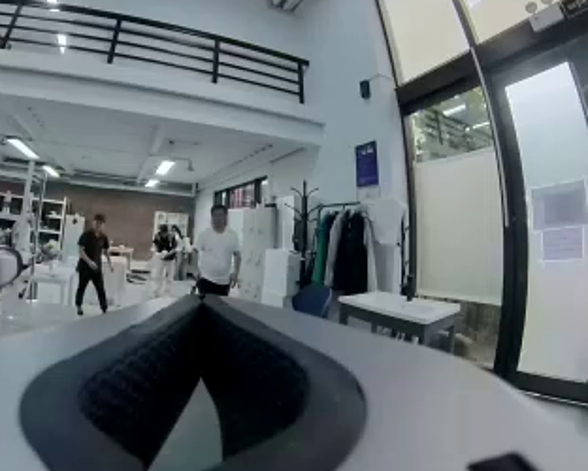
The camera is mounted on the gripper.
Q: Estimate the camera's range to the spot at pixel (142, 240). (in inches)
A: Roughly 247.2 inches.
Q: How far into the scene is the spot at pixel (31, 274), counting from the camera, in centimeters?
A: Roughly 229.9 centimeters.
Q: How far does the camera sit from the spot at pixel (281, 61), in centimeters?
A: Roughly 345.2 centimeters.
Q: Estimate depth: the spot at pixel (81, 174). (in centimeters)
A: Roughly 524.9 centimeters.
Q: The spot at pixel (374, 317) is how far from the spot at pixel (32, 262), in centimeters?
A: Roughly 327.6 centimeters.
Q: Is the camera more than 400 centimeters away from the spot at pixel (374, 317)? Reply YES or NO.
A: NO.
